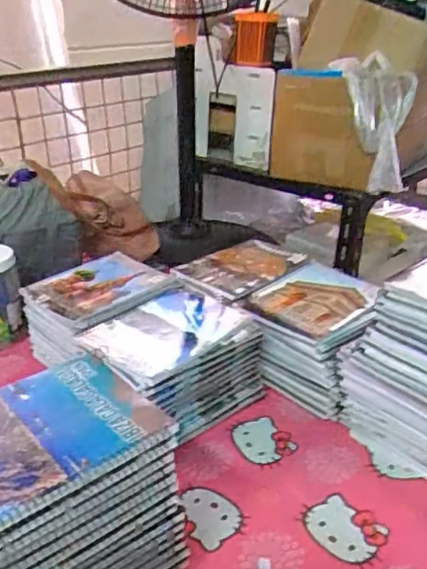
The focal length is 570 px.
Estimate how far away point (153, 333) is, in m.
0.759
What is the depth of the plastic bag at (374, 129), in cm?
102.3
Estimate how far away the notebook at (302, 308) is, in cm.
83.0
